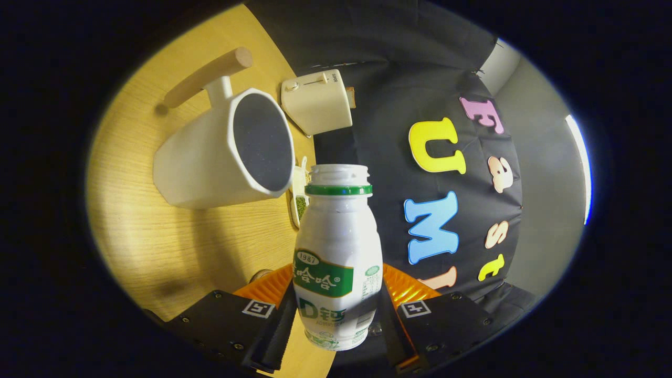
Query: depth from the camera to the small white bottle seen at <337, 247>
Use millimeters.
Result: Maybe 84 mm.
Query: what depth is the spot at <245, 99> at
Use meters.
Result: Maybe 0.072 m.
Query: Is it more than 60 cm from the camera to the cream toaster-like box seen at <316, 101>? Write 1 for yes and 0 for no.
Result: 0
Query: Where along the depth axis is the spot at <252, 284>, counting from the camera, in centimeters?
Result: 9.3 cm.
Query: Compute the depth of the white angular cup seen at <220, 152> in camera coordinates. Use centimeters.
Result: 5.8 cm or so.
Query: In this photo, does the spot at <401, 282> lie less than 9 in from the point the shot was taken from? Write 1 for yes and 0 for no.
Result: 1
